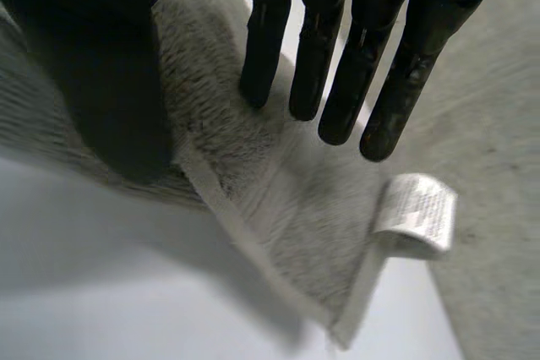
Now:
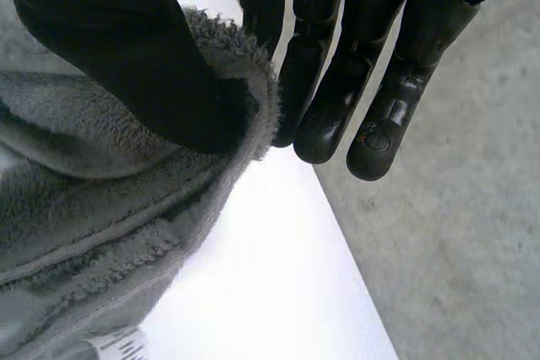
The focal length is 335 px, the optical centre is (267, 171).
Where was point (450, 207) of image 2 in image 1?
out of view
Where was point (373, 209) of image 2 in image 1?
[472, 241]
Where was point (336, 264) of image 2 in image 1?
[423, 300]
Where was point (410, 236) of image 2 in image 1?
[524, 281]
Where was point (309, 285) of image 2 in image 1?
[394, 312]
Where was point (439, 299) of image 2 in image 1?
out of view
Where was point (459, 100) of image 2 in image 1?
out of view
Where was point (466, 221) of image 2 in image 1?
out of view
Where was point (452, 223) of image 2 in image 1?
out of view
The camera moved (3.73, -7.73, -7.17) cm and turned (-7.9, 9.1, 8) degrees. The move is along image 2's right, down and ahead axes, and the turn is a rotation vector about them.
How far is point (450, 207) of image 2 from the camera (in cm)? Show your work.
Match in image 1: out of view, so can't triangulate
Depth by eye ~ 56.8 cm
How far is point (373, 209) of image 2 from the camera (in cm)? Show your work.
Match in image 1: (472, 241)
Lens distortion: small
Corrected for the turn = (472, 241) rotated by (7.9, -9.1, -8) degrees = (407, 167)
Disparity in y = 167 - 209 = -42 px
Pixels from centre = 167 - 171 = -4 px
Depth = (focal length * move down - pixels from centre * move ahead) / disparity = (335 * (-7.73) - (-4) * (-7.17)) / (-42) = (-2589.55 - 28.68) / (-42) = -2618.23 / (-42) = 62.3 cm
